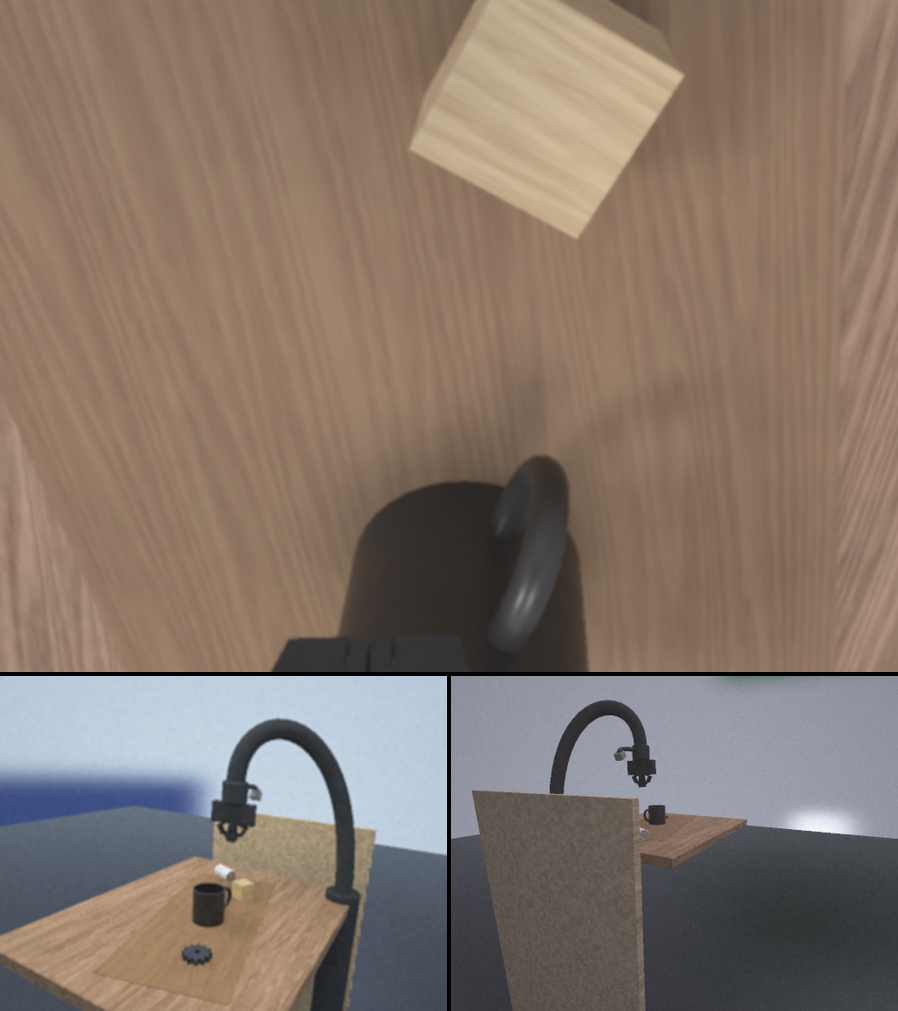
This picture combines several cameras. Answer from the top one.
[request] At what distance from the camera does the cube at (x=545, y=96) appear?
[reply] ~8.1 in
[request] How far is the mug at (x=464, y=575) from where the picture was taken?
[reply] ~10.5 in
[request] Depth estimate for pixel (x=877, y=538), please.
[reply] ~12.1 in
